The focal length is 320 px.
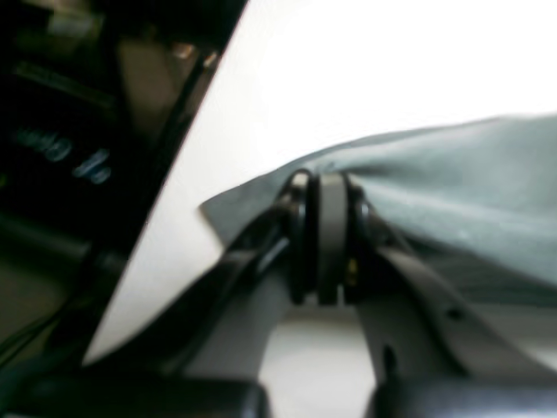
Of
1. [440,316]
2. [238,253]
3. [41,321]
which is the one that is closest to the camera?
[440,316]

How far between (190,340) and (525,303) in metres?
0.297

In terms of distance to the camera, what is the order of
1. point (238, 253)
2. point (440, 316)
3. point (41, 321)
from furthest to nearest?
1. point (41, 321)
2. point (238, 253)
3. point (440, 316)

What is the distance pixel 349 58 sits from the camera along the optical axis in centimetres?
31.8

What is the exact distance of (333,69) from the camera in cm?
31.7

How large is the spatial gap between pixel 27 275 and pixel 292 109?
3.655 feet

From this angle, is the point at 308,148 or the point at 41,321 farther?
the point at 41,321

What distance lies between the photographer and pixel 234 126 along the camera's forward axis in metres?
0.314

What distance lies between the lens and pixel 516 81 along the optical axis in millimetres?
303

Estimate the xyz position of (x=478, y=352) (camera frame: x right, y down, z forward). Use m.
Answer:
(0.034, 0.025, 0.050)

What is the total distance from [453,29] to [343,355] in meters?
0.349

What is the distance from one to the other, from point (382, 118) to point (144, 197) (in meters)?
0.580

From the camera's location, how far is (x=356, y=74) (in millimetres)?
315

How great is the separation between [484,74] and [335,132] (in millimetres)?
173

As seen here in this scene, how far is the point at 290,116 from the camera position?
312 mm

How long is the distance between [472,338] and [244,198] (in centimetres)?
25.3

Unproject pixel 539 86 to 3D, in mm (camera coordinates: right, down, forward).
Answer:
(277, -131, 301)

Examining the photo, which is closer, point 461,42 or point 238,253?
point 238,253

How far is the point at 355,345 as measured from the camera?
273mm

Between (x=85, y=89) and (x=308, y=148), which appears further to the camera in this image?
(x=85, y=89)

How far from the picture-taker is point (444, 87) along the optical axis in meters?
0.306

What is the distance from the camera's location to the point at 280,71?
320 mm

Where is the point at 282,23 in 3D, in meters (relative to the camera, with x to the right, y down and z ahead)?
(0.005, -0.192, 0.330)
